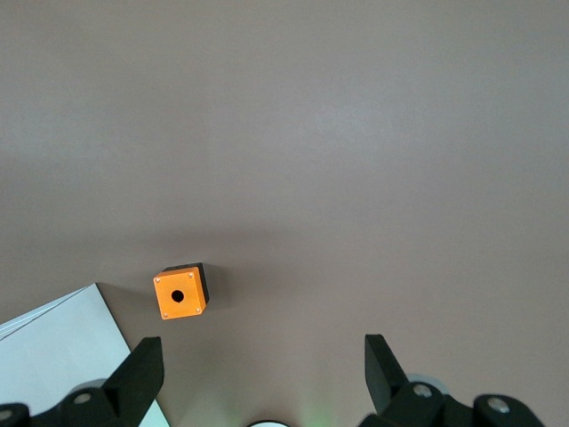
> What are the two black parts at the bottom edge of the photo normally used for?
They are gripper fingers, used for grasping and holding objects.
> Depth estimate for point (75, 283), please. (Unit: centimetres) Tell me briefly.
About 65.5cm.
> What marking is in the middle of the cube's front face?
A round black dot or hole
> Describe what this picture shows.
A small orange and black cube sits on a plain greyish surface near a white, flat-sided object, with black gripper fingers at the bottom edge.
> I'd like the distance from the camera to the orange box at (180, 294). (Unit: centimetres) Tell me briefly.
The depth is 60.2cm.
> i need the depth for point (336, 19)
(Unit: centimetres) Tell me briefly.
Estimated at 58.5cm.
